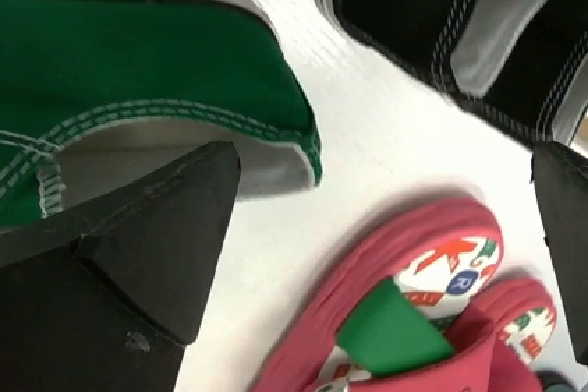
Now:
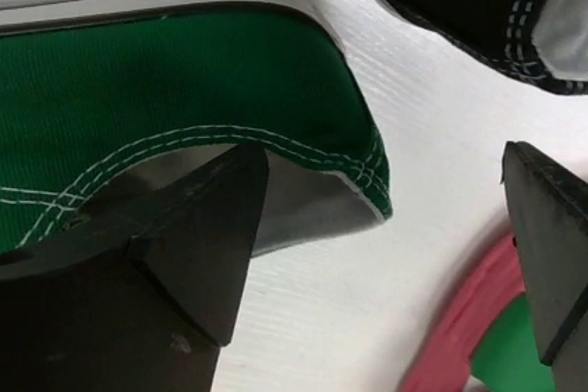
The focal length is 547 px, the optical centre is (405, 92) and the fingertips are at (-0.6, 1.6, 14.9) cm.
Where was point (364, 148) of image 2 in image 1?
[307, 132]
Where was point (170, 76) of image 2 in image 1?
[149, 52]
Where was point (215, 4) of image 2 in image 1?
out of view
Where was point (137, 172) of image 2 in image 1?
[108, 132]
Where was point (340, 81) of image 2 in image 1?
[286, 72]
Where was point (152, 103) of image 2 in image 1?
[128, 74]
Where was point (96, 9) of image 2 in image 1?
out of view
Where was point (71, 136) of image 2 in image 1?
[55, 91]
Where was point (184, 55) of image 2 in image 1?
[164, 36]
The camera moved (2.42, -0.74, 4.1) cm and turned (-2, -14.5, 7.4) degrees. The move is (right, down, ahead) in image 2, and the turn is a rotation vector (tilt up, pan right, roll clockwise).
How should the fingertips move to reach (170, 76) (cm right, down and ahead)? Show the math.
Match in image 1: (149, 52)
Lens distortion: small
Corrected for the turn = (149, 52) rotated by (2, 14.5, -7.4) degrees = (298, 59)
Disparity in x = 298 − 170 = 128 px
Pixels from centre = 298 − 405 = -107 px
Depth = (focal length × move right − pixels from centre × move ahead) / disparity = (547 × 2.42 − (-107) × 4.1) / 128 = (1323.74 − (-438.7)) / 128 = 1762.44 / 128 = 13.8 cm
Right of the camera = (x − centre x) × depth / focal length = (170 − 405) × 13.8 / 547 = -5.9 cm
Down from the camera = (y − centre y) × depth / focal length = (76 − 92) × 13.8 / 547 = -0.4 cm
From the fingertips = (right, down, depth) − fingertips = (-5.9, -0.4, 13.8) − (-0.6, 1.6, 14.9) = (-5.3, -2.0, -1.1) cm
Between the fingers? no
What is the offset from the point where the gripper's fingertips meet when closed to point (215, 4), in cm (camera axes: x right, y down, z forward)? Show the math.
Match in image 1: out of view, so can't triangulate
Depth by eye ≈ 15.0 cm
Right of the camera = (x − centre x) × depth / focal length = (215 − 405) × 15.0 / 547 = -5.2 cm
Down from the camera = (y − centre y) × depth / focal length = (4 − 92) × 15.0 / 547 = -2.4 cm
From the fingertips = (right, down, depth) − fingertips = (-5.2, -2.4, 15.0) − (-0.6, 1.6, 14.9) = (-4.6, -4.0, 0.1) cm
Between the fingers? no
